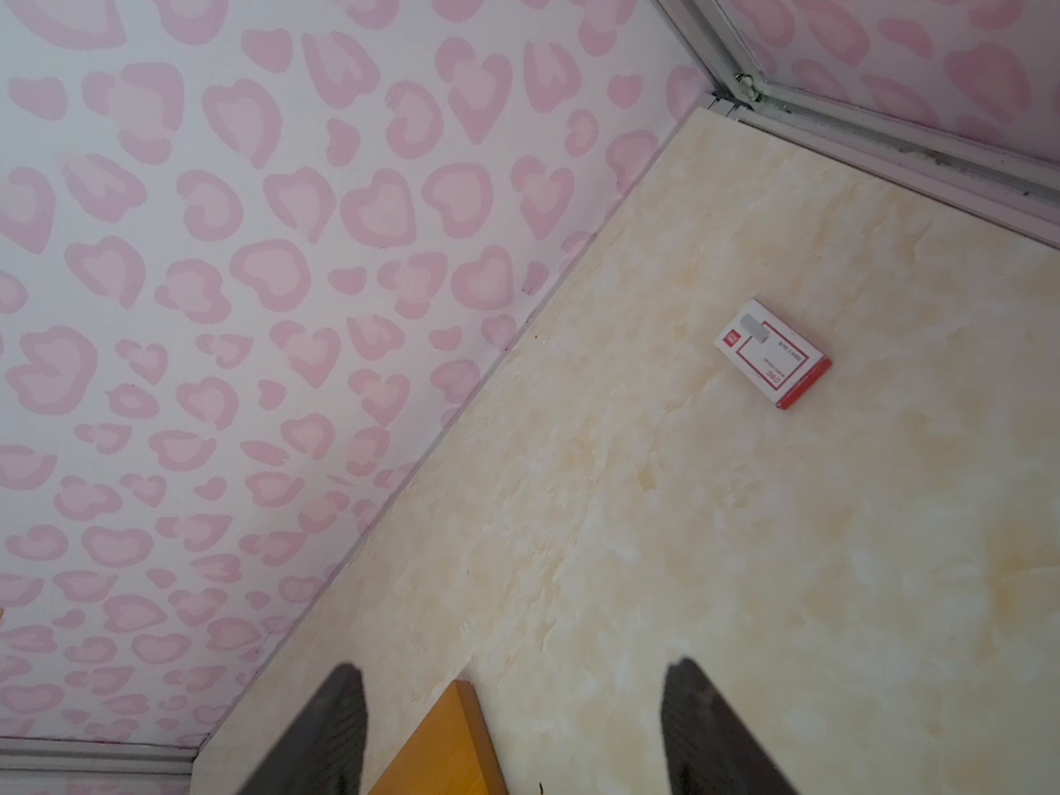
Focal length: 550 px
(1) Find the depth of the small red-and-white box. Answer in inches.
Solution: 14.2
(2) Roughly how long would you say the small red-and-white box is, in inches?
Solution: 2.7
